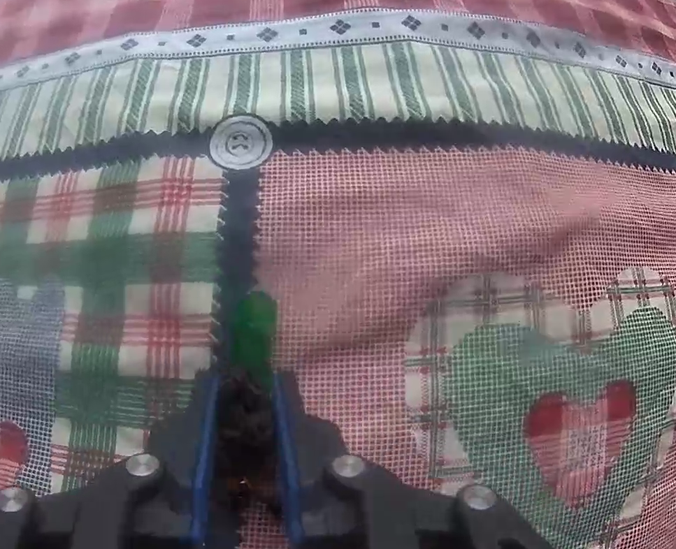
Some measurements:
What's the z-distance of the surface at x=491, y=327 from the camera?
0.134 metres.
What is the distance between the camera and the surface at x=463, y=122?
0.154 metres.
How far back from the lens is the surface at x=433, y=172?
0.148 metres.
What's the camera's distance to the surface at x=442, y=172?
0.149 metres.
